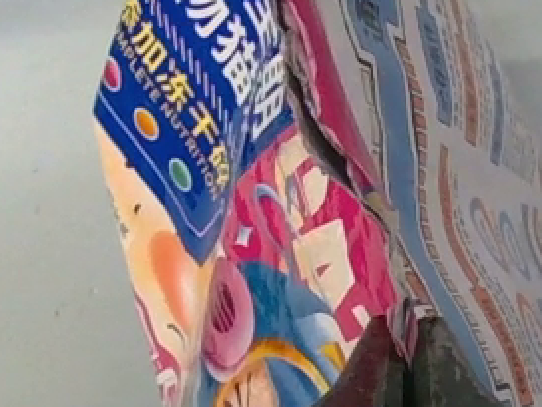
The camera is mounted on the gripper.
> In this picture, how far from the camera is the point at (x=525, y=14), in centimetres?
45.9
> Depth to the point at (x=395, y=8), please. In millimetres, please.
207
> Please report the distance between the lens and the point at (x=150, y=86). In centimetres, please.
27.7
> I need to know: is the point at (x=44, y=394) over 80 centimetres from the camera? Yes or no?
No.
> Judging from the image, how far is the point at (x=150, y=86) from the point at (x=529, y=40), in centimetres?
25.7
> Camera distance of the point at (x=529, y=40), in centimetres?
45.6
